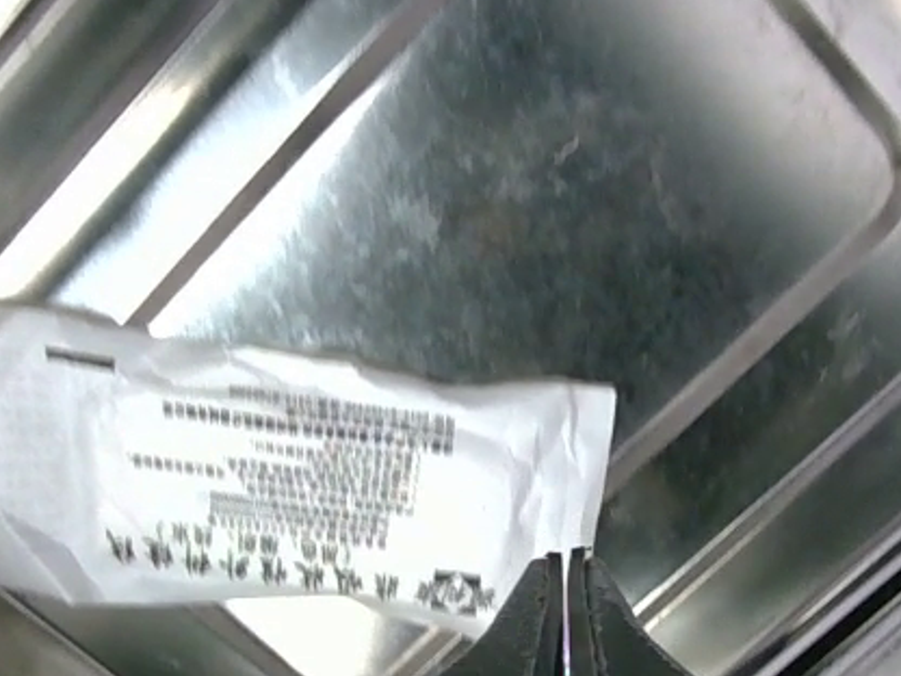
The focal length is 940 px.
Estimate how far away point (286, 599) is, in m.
0.20
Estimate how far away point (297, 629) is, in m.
0.21
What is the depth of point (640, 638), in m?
0.11
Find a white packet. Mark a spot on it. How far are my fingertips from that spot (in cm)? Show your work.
Where the fingertips would meet: at (565, 576), depth ≈ 15.0 cm
White packet: at (187, 473), depth ≈ 18.1 cm
Ahead = object depth - fingertip depth = 18.1 - 15.0 = 3.1 cm
Right of the fingertips ≈ -7.4 cm
Down from the fingertips ≈ -1.6 cm
Total distance = √(ahead² + right² + down²) = √(3.1² + (-7.4)² + (-1.6)²) = 8.2 cm
